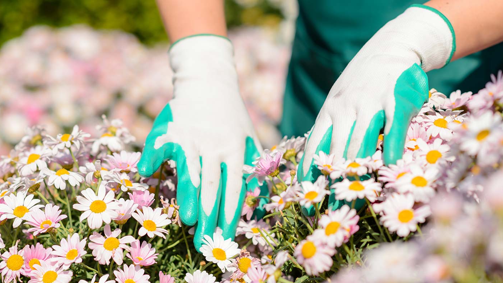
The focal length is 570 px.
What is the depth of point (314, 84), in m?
0.949
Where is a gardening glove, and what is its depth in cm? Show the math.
Pixel: (204, 136)
Edges: (200, 34), (200, 246)
Apparent span = 246 - 34 = 212 px
Real span: about 25.2 cm
Distance = focal length * real span / apparent span = 570 * 25.2 / 212 = 67.8 cm
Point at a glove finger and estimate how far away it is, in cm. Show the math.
Pixel: (403, 111)
Edges: (387, 164), (418, 66)
Apparent span = sqrt((418 - 387)^2 + (164 - 66)^2) = 103 px
Real span: about 10.0 cm
Distance = focal length * real span / apparent span = 570 * 10.0 / 103 = 55.3 cm
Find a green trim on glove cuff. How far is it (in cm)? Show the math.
Pixel: (448, 25)
Edges: (422, 4), (454, 51)
Apparent span = sqrt((454 - 422)^2 + (51 - 4)^2) = 57 px
Real span: about 6.4 cm
Distance = focal length * real span / apparent span = 570 * 6.4 / 57 = 64.0 cm
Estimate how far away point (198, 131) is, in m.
0.679
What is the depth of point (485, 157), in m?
0.398
